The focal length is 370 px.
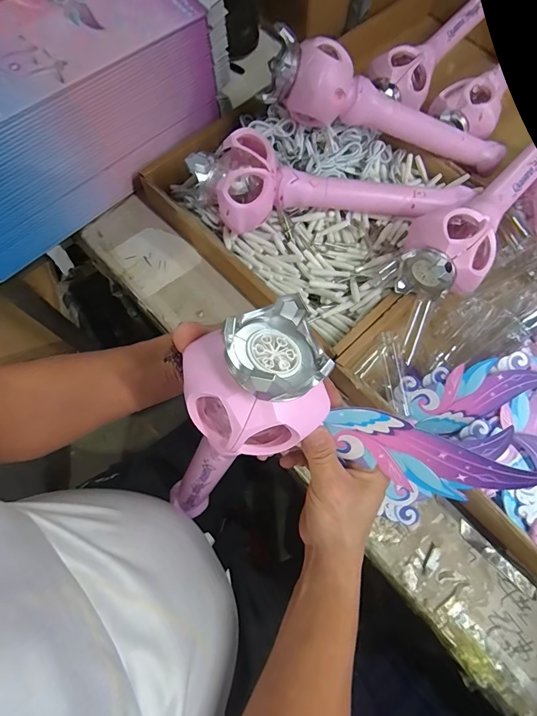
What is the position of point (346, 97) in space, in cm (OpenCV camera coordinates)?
(9.5, -31.9, 44.9)

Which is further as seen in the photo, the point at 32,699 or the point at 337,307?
the point at 337,307

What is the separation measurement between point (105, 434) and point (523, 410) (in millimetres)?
1070

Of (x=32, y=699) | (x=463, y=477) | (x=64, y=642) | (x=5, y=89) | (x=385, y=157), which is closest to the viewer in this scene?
(x=32, y=699)

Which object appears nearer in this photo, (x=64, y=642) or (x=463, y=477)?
(x=64, y=642)

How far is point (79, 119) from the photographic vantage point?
16.93 inches

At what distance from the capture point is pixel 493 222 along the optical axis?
17.00 inches

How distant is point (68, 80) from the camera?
399 millimetres

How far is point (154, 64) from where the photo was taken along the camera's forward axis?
453 mm

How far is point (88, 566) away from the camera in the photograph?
0.872ft

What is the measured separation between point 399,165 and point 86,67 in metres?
0.424

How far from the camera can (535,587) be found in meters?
0.405

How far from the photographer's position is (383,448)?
0.893ft

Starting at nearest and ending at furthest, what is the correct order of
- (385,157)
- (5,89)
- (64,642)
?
(64,642), (5,89), (385,157)

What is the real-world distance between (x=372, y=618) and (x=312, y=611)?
0.969 metres

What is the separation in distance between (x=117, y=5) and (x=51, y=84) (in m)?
0.143

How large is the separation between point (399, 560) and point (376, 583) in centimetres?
27.2

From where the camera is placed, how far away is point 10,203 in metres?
0.444

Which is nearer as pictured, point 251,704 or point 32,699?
point 32,699

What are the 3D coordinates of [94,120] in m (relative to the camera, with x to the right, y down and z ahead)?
(-0.210, -0.287, 0.444)

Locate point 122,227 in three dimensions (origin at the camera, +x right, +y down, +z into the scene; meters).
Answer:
(-0.219, -0.196, 0.551)

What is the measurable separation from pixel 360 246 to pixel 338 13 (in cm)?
43.4

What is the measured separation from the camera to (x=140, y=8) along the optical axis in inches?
17.20
